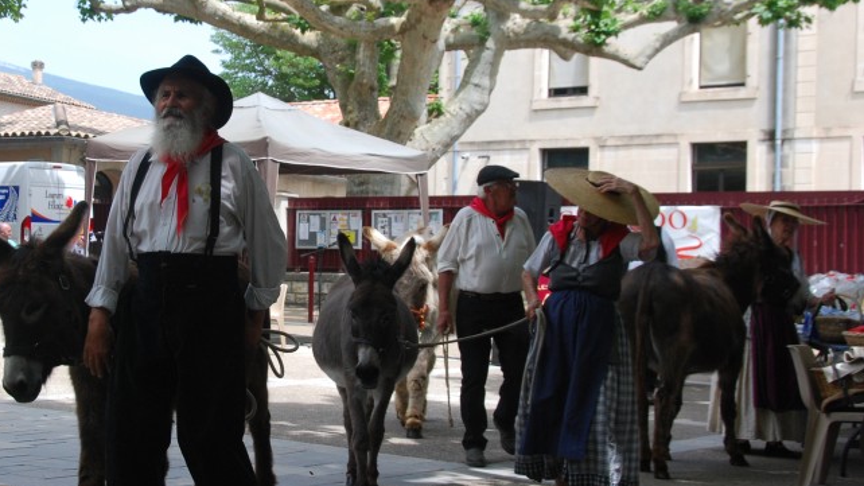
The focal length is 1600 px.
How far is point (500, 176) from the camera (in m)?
9.210
